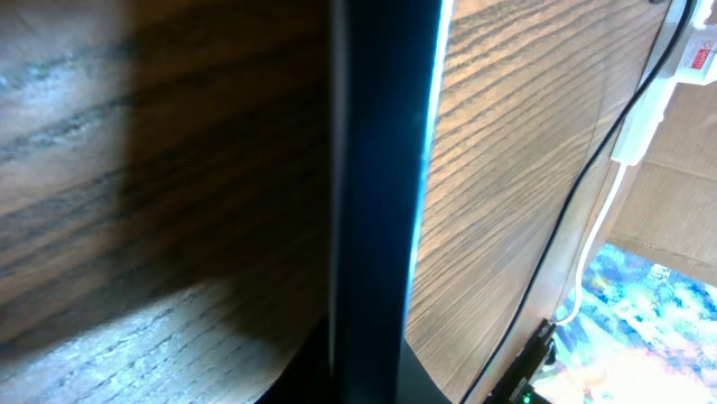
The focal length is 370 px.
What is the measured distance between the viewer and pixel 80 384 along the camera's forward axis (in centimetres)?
7.5

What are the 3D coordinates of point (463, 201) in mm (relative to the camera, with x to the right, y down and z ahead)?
(50, -1, 175)

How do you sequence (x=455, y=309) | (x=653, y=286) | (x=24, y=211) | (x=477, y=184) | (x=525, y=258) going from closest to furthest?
1. (x=24, y=211)
2. (x=477, y=184)
3. (x=455, y=309)
4. (x=525, y=258)
5. (x=653, y=286)

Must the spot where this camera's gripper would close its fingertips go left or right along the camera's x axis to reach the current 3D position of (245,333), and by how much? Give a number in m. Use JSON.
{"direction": "left", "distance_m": 0.032}

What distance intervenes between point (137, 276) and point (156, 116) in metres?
0.034

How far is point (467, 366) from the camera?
315mm

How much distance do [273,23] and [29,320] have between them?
0.235 feet

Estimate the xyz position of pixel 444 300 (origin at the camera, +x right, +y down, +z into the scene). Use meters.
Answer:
(0.049, 0.056, 0.210)

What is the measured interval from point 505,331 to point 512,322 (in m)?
0.012

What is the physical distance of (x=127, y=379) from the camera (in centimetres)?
8.2

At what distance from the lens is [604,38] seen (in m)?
0.233

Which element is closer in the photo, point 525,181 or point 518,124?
point 518,124

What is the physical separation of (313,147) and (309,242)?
0.029 m

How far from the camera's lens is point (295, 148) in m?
0.091

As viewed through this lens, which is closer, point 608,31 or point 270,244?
point 270,244

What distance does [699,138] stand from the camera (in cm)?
67.4

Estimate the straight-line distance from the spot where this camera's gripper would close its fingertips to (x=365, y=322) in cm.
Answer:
4.3

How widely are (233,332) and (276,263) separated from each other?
0.88 inches

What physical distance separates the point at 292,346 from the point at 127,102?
0.297ft

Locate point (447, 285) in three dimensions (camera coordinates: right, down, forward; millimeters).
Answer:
(49, 46, 204)

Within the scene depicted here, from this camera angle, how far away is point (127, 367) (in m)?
0.081

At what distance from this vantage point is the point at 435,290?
194 mm

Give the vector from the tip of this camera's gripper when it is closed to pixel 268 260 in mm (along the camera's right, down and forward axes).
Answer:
(-24, -18, 4)

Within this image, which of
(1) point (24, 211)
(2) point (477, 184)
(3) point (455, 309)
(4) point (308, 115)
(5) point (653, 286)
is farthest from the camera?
(5) point (653, 286)

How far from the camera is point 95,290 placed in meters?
0.070

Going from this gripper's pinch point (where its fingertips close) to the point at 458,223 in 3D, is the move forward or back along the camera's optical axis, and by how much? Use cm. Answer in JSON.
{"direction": "forward", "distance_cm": 8.7}

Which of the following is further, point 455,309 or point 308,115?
point 455,309
